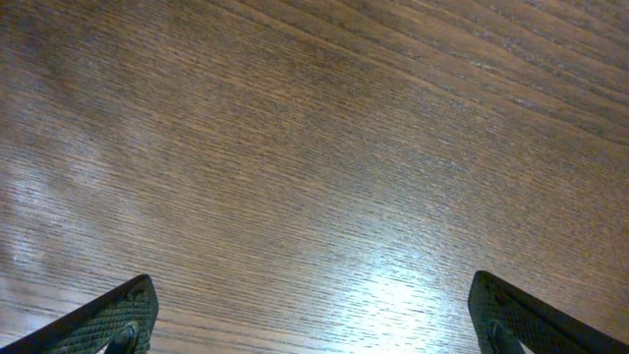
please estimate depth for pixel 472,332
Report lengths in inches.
Looks like 6.7 in.

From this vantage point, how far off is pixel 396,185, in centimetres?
Around 14.0 cm.

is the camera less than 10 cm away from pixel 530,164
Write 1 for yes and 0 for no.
0

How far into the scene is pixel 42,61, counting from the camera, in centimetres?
11.8 cm from the camera.

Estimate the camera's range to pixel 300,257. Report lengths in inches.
Around 5.9 in.

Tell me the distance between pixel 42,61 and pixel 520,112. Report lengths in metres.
approx 0.187 m

